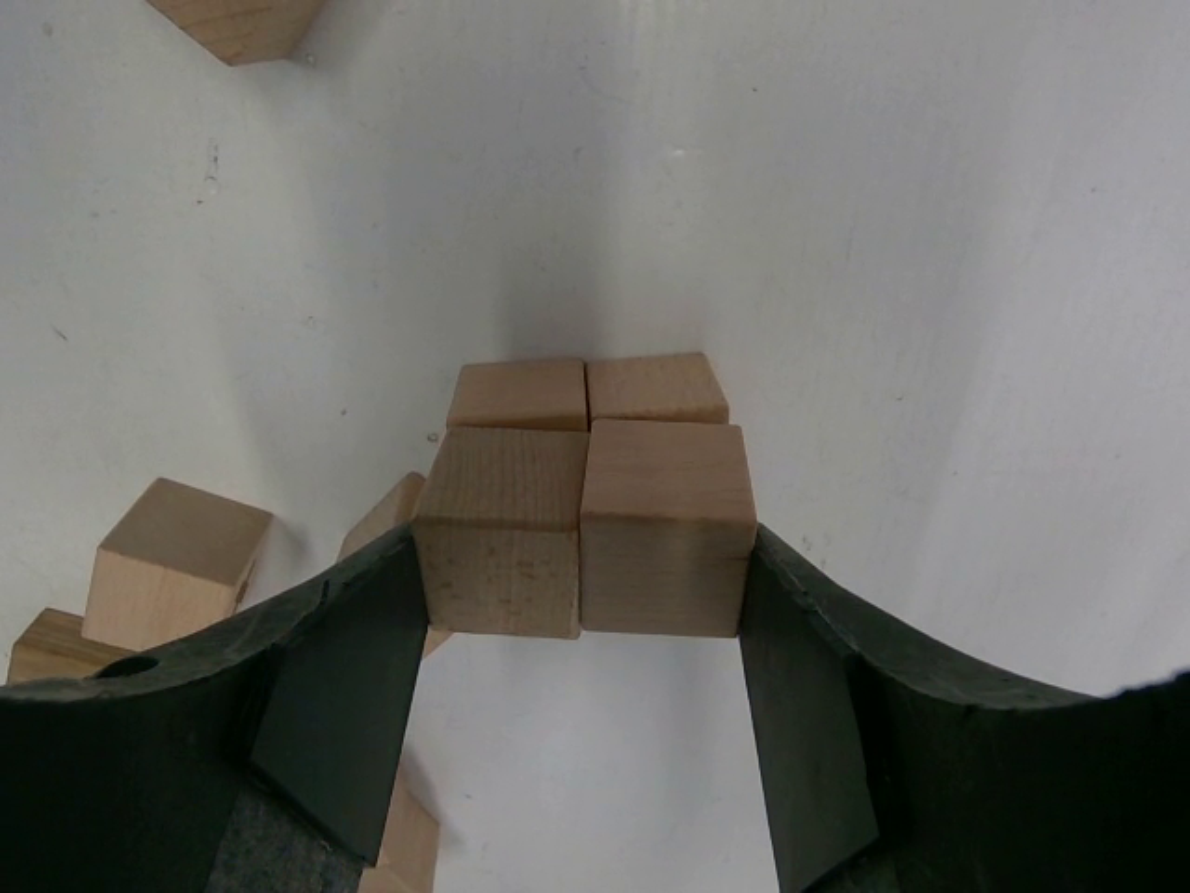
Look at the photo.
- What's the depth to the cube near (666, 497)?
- 13 cm
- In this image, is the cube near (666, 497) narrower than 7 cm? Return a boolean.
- True
